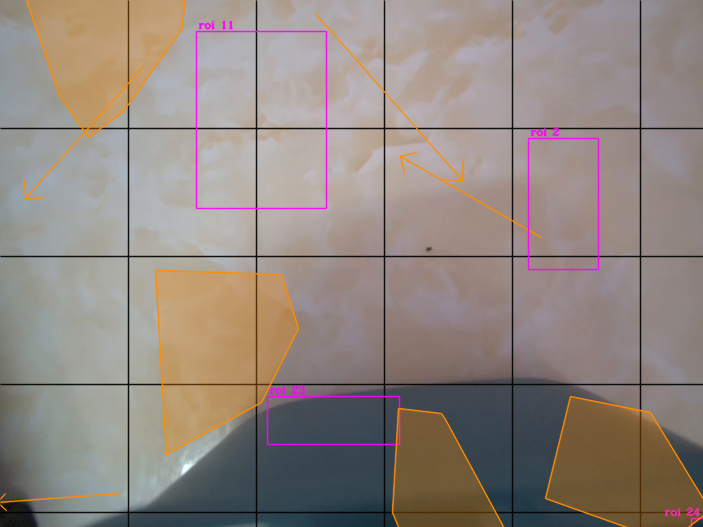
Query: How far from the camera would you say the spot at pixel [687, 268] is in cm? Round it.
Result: 9
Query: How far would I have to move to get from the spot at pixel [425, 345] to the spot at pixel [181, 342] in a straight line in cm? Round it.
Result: 9
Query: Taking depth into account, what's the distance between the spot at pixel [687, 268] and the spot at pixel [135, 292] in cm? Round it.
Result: 19
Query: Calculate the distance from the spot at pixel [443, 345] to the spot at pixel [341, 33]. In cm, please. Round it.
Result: 11
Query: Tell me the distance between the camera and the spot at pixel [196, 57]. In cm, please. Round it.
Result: 11
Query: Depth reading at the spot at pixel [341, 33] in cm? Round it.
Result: 10
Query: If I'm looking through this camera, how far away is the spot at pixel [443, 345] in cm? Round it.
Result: 10
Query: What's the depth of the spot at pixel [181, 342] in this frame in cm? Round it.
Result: 11
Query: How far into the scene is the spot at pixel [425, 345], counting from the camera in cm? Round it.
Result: 10
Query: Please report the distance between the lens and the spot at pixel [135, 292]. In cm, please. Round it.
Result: 11
